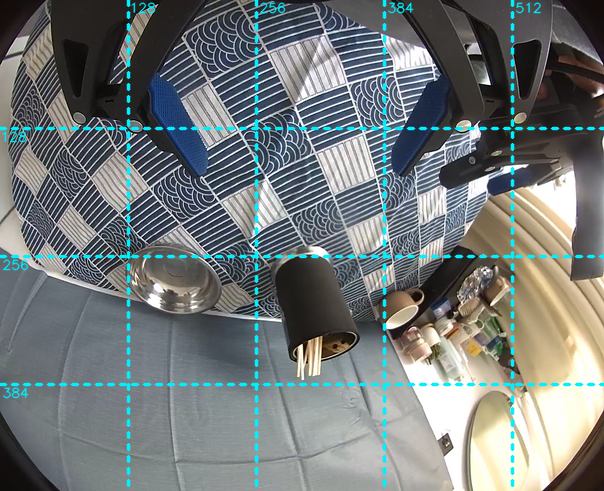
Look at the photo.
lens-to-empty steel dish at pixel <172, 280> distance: 369 millimetres.
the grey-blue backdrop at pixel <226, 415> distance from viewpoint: 289 millimetres.
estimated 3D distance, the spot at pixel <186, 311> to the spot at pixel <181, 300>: 23 millimetres.
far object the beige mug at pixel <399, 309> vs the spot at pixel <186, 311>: The beige mug at pixel <399, 309>.
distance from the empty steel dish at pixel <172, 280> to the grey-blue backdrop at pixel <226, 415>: 253 millimetres.
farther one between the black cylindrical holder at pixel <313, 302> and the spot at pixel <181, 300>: The spot at pixel <181, 300>.
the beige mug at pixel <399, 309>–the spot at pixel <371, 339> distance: 143 millimetres.
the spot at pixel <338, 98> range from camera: 251 millimetres.
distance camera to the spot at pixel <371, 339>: 586 millimetres.
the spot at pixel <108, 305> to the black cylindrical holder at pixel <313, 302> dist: 398 millimetres.
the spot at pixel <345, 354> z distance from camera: 506 millimetres.
